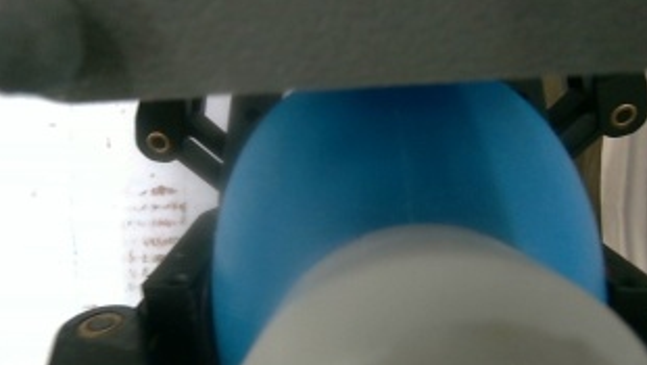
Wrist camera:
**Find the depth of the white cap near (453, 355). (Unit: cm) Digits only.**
4.3

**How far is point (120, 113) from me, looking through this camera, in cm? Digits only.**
30.1

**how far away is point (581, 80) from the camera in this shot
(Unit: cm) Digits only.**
9.5

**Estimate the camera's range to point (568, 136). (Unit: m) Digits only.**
0.100

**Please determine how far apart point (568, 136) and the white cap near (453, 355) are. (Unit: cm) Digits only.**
7.5

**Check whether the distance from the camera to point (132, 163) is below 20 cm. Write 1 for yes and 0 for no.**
0

